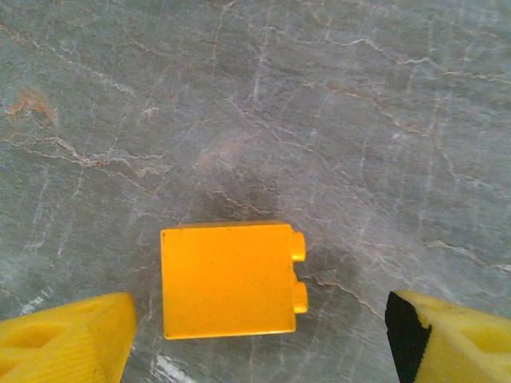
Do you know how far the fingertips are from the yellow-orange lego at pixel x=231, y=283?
around 1.1 centimeters

